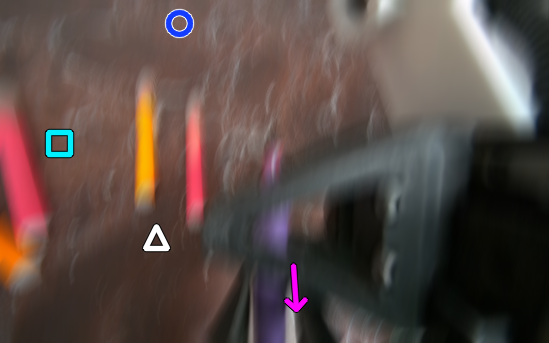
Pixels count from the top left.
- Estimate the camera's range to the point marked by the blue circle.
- Around 292 mm.
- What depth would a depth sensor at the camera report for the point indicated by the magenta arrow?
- Around 87 mm.
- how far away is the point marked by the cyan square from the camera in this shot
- Around 176 mm.
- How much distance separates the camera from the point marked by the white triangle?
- Around 173 mm.
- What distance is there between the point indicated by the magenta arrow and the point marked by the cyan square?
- Around 240 mm.
